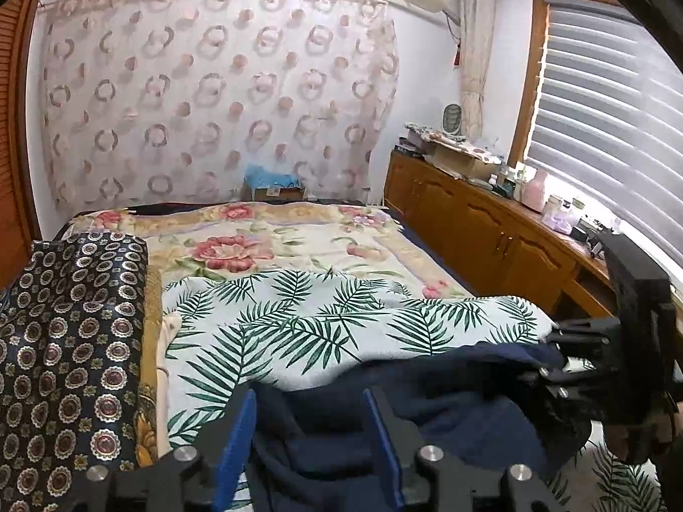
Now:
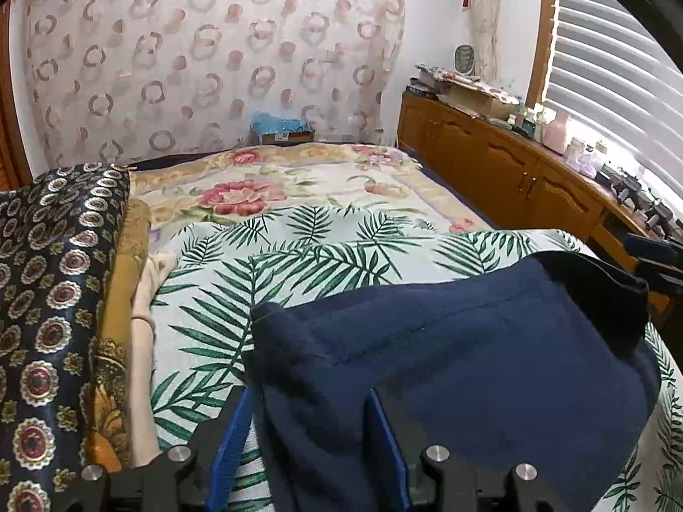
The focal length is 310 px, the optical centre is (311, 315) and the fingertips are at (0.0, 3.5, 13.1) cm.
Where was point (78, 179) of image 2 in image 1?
[108, 247]
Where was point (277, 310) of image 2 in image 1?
[261, 374]
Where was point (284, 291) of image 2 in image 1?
[266, 355]
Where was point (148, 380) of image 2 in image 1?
[165, 414]
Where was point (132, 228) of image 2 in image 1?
[150, 295]
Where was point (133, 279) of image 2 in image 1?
[155, 339]
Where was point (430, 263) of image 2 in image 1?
[384, 335]
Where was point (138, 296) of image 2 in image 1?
[158, 351]
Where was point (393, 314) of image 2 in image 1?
[351, 381]
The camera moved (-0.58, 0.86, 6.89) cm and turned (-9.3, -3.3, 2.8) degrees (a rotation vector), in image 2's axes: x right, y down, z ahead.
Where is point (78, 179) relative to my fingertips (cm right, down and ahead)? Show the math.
In image 1: (108, 247)
Lens distortion: too large to triangulate
Estimated depth: about 15.8 cm
Right of the camera: about -16.6 cm
Down from the camera: about -9.7 cm
From the fingertips = (right, down, depth) - fingertips = (-16.6, -9.7, 15.8) - (0.0, 3.5, 13.1) = (-16.6, -13.2, 2.7) cm
Between the fingers? no
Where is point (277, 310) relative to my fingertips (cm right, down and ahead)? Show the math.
In image 1: (261, 374)
Lens distortion: small
Corrected for the turn = (261, 374) rotated by (9.3, 3.3, -2.8) degrees = (282, 325)
Shift in y = 325 - 310 = 15 px
Pixels from centre = 325 - 315 = 10 px
Depth = (focal length * move down - pixels from centre * move ahead) / shift = (310 * 0.86 - 10 * 6.89) / 15 = (266.6 - 68.9) / 15 = 197.7 / 15 = 13.2 cm
Right of the camera = (x - centre x) * depth / focal length = (277 - 311) * 13.2 / 310 = -1.4 cm
Down from the camera = (y - centre y) * depth / focal length = (310 - 315) * 13.2 / 310 = -0.2 cm
From the fingertips = (right, down, depth) - fingertips = (-1.4, -0.2, 13.2) - (0.0, 3.5, 13.1) = (-1.4, -3.7, 0.1) cm
Between the fingers? no
